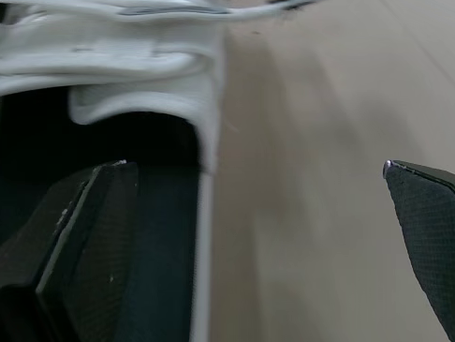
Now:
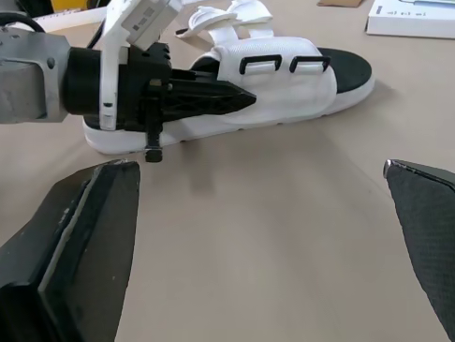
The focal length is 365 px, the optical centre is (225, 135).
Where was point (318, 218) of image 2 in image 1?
out of view
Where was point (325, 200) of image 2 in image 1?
out of view
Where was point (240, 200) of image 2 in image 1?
out of view
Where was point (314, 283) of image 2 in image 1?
out of view
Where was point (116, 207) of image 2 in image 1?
on the gripper
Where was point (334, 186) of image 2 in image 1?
out of view
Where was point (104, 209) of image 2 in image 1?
on the gripper
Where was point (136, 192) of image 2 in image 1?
on the gripper
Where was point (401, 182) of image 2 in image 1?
on the gripper
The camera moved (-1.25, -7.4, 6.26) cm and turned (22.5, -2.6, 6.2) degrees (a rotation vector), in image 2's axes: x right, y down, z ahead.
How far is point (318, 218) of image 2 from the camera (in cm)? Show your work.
Match in image 1: out of view, so can't triangulate
Depth ≈ 23.1 cm
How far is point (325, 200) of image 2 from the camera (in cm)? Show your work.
Match in image 1: out of view, so can't triangulate
Depth ≈ 24.5 cm
